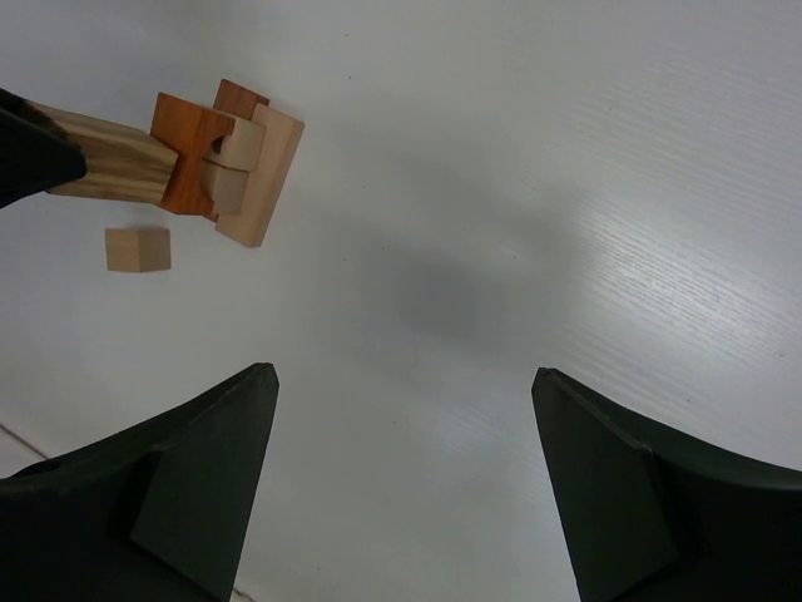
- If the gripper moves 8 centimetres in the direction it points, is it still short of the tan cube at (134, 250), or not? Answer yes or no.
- yes
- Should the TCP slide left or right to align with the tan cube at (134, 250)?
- The answer is left.
